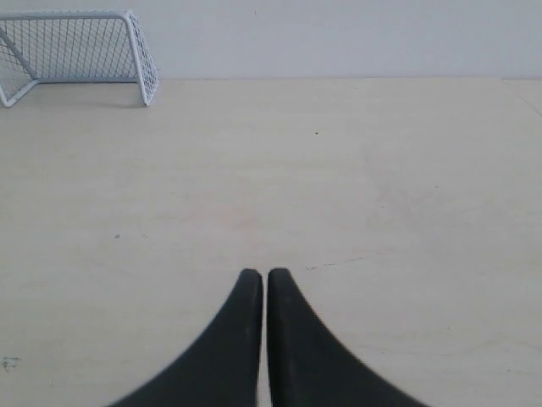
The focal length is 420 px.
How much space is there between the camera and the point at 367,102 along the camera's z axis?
59.5 cm

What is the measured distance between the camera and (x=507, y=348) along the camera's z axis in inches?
11.36

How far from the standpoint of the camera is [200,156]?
486mm

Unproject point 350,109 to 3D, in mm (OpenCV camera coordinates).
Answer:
(111, -106, 576)

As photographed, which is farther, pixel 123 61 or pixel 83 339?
pixel 123 61

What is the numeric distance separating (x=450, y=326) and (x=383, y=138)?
0.866 feet

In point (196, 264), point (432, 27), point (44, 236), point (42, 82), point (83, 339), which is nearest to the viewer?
point (83, 339)

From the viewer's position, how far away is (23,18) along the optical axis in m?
0.511

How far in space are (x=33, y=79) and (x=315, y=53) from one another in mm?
431

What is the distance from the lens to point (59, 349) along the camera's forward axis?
11.46 inches

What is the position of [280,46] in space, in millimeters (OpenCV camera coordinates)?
(17, -209, 625)

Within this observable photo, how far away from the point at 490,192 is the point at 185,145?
34.1 centimetres

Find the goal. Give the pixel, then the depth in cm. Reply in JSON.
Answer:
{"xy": [80, 50], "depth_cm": 61.0}

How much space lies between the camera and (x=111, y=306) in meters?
0.320

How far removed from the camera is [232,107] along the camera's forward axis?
58.7cm

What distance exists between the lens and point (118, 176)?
0.454 m

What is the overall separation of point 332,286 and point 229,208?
13.2 centimetres

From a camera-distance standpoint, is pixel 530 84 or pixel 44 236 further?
pixel 530 84
